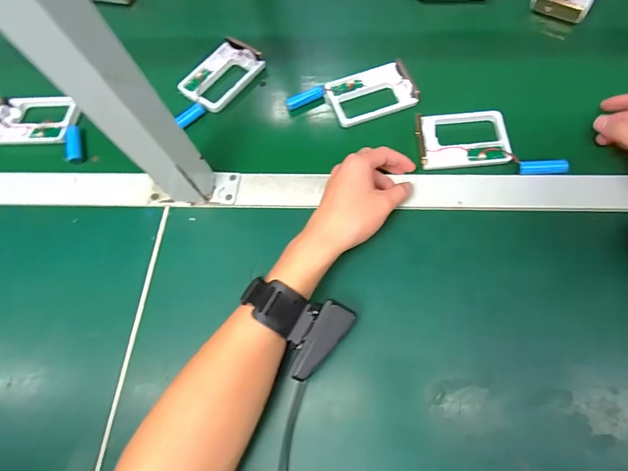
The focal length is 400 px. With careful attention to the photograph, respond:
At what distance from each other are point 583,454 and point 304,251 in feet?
0.911

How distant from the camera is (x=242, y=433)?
31.6cm

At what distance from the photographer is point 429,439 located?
0.336 metres

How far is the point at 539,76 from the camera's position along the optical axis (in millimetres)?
1085

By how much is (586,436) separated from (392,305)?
187 mm

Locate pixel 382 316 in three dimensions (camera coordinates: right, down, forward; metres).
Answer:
(0.065, 0.075, 0.370)

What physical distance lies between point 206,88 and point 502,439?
499 millimetres

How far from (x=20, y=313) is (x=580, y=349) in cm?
53.3

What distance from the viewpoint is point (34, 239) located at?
46.2 centimetres

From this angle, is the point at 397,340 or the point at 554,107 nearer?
the point at 397,340

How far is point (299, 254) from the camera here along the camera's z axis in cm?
33.4

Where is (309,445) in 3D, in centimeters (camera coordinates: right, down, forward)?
(-0.2, 17.3, 34.3)

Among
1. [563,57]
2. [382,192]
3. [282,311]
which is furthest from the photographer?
[563,57]

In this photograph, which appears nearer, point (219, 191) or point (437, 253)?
point (437, 253)

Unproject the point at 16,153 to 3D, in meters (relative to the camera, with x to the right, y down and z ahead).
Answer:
(-0.456, -0.129, 0.648)

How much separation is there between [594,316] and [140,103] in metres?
0.429

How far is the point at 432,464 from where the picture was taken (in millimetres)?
329

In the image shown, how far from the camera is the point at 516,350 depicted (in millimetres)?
344

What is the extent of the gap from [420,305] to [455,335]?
1.57 inches

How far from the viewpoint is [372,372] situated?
360 mm

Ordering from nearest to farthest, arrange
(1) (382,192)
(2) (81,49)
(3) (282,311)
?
(2) (81,49), (3) (282,311), (1) (382,192)

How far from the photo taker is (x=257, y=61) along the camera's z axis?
0.515 m
